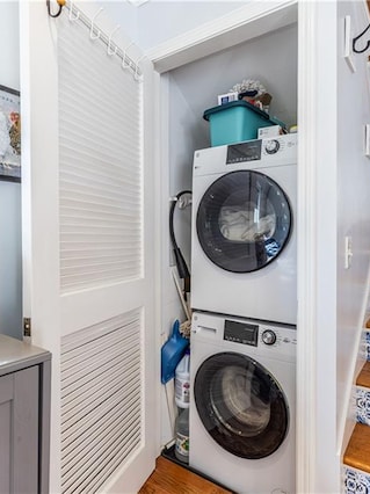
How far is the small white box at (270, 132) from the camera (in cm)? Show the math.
Opposite edges: (257, 134), (283, 130)
Physical size ≈ 13.0 cm
Size in the image = √((283 − 257)² + (134 − 130)²) = 26 px
Focal length ≈ 310 px
Depth = focal length × physical size ÷ size in the image = 310 × 13.0 ÷ 26 = 155.0 cm
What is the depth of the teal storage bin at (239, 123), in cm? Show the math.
Opposite edges: (209, 134), (275, 121)
Physical size ≈ 35.2 cm
Size in the image = √((275 − 209)² + (134 − 121)²) = 67 px
Depth = focal length × physical size ÷ size in the image = 310 × 35.2 ÷ 67 = 162.9 cm
